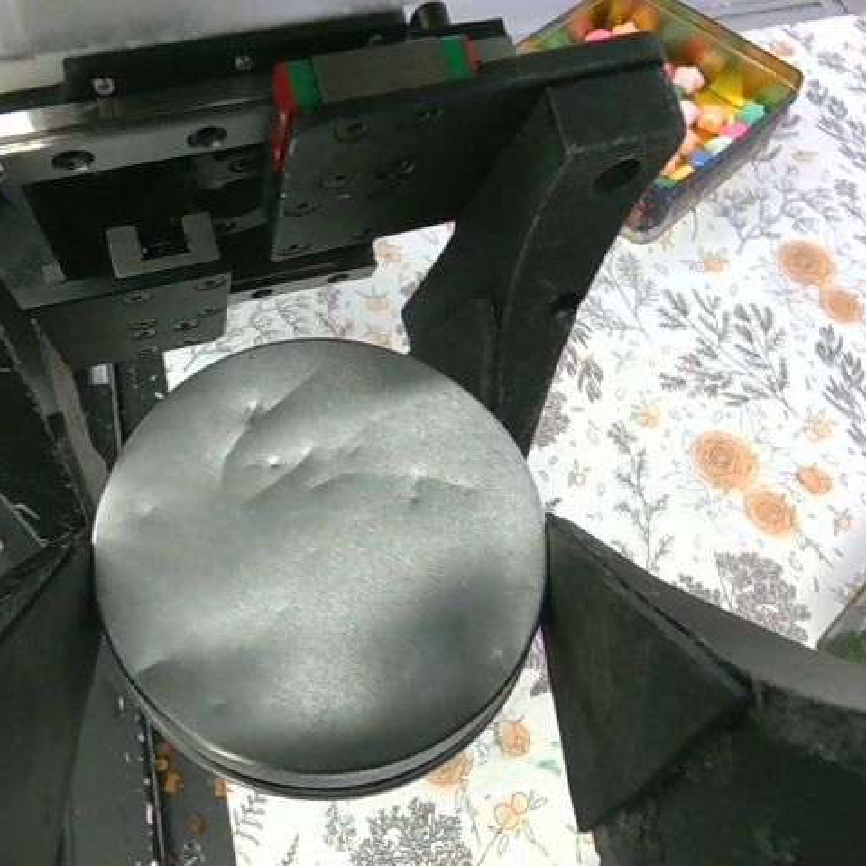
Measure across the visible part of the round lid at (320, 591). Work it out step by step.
Physical span: about 8.2 cm
Endpoints: (320, 340), (320, 794)
Span in the image = 794 - 340 = 454 px
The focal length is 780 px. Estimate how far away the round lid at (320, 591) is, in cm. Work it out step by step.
Distance = focal length * physical span / span in the image = 780 * 8.2 / 454 = 14.1 cm
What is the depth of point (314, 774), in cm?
12.2
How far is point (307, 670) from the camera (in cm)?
12.8
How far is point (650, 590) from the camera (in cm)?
10.5
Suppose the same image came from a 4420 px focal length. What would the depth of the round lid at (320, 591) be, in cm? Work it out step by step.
Distance = focal length * physical span / span in the image = 4420 * 8.2 / 454 = 79.8 cm
